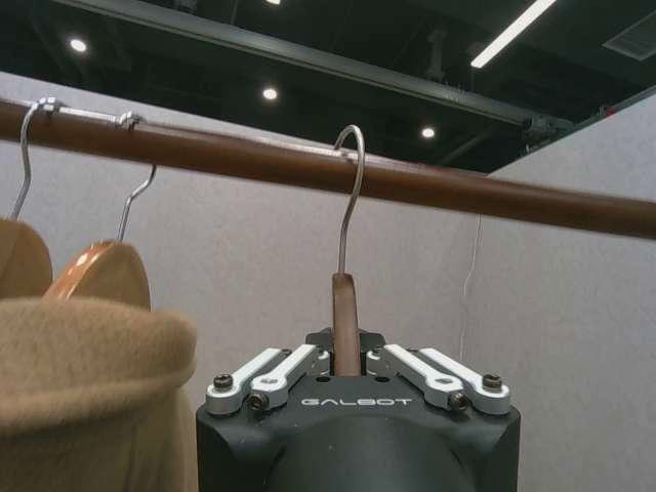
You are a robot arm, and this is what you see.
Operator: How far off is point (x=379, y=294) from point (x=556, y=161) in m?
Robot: 0.84 meters
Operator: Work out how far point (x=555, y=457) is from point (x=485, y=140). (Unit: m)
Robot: 3.25 meters
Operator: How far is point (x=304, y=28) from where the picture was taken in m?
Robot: 3.09 meters
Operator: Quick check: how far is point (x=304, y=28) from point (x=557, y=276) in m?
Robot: 2.66 meters
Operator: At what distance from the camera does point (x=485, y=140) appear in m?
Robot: 3.89 meters
